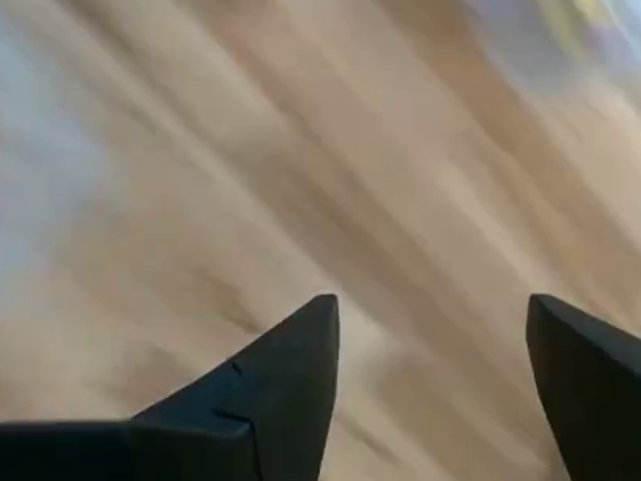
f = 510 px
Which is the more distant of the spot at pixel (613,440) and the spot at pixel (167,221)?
spot at pixel (167,221)
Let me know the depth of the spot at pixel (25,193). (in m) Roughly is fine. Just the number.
0.30
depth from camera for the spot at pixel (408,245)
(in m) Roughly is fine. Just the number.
0.31
